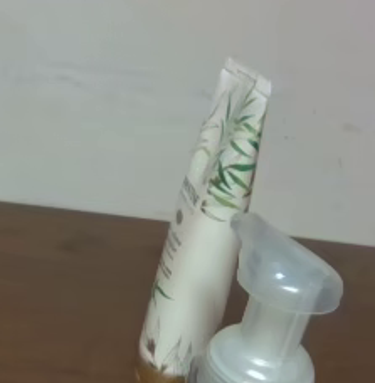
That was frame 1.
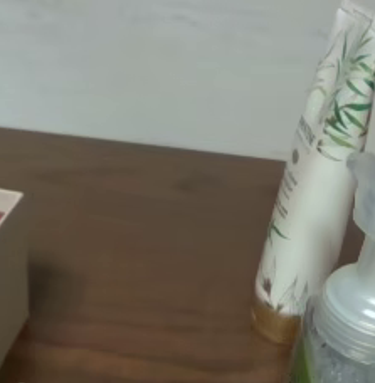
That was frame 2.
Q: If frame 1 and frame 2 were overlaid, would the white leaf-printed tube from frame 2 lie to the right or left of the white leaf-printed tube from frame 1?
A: right
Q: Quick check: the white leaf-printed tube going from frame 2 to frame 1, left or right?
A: left
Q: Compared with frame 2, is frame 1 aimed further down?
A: no
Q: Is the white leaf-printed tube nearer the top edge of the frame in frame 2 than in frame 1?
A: yes
